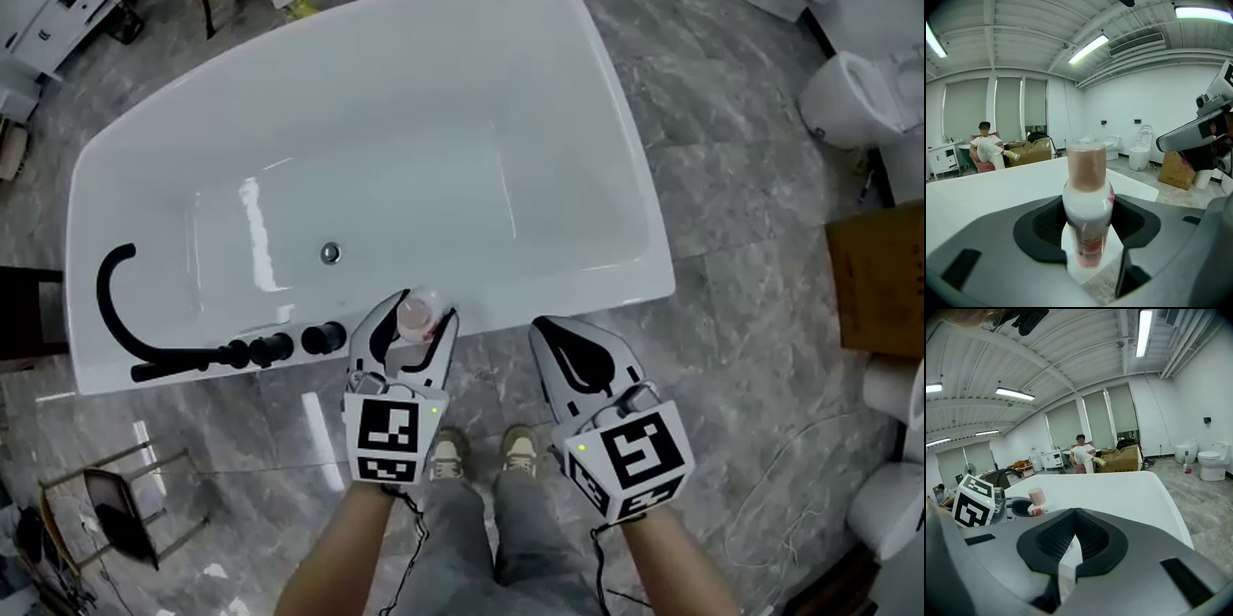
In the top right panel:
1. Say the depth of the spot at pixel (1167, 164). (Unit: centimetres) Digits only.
105.2
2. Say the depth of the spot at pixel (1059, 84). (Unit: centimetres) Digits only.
268.6
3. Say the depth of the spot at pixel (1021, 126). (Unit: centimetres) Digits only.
238.2
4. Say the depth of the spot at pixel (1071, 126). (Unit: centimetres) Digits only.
331.1
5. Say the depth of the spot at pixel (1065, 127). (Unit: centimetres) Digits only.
320.0
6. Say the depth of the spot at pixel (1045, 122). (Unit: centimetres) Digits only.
287.4
